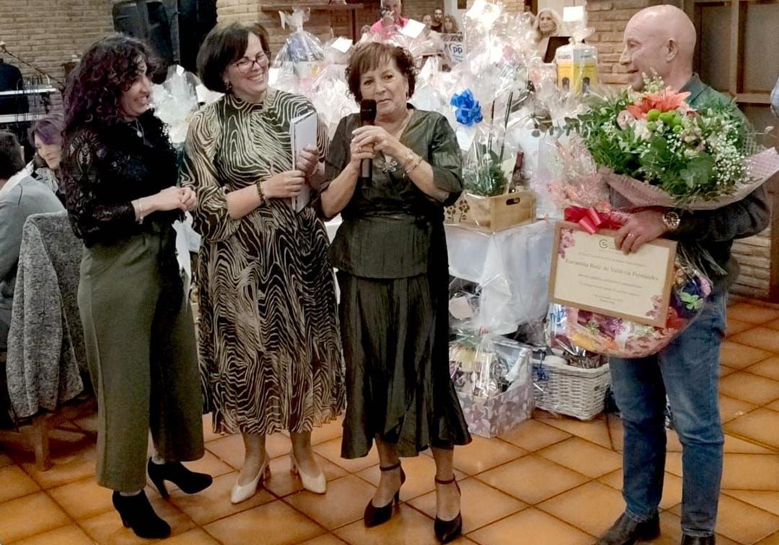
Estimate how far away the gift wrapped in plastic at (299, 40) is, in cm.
505.5
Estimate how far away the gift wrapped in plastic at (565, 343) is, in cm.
352.3
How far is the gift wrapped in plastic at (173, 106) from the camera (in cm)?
445.3
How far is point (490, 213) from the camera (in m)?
3.438
